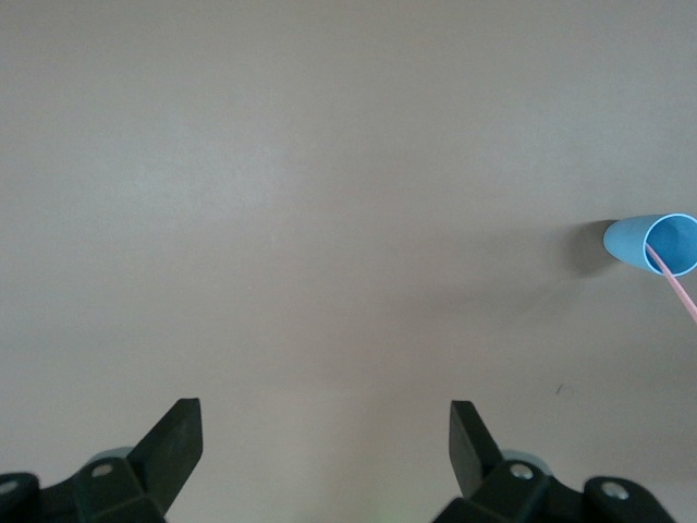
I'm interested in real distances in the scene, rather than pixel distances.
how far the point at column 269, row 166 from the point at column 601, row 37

Approximately 48.9 centimeters

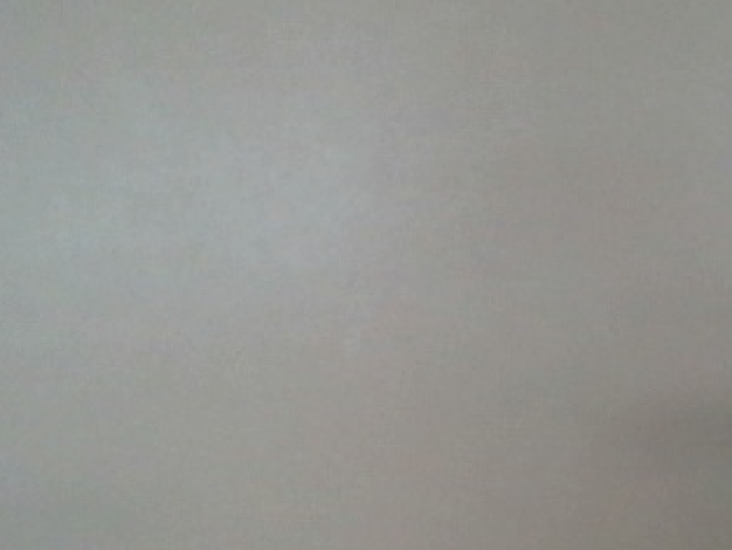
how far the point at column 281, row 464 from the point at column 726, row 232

Approximately 33.0 centimeters

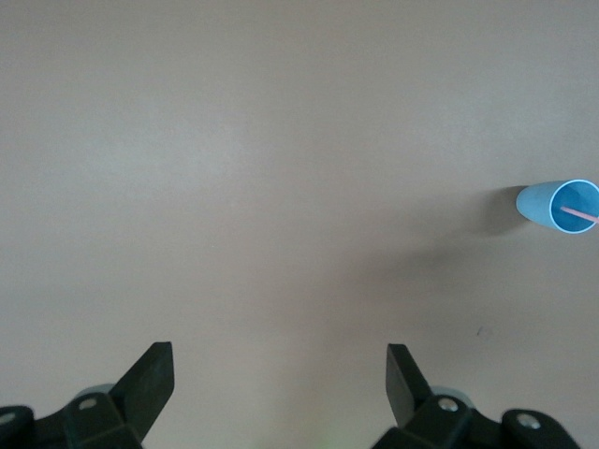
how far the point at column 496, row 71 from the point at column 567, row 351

Approximately 51.4 centimeters

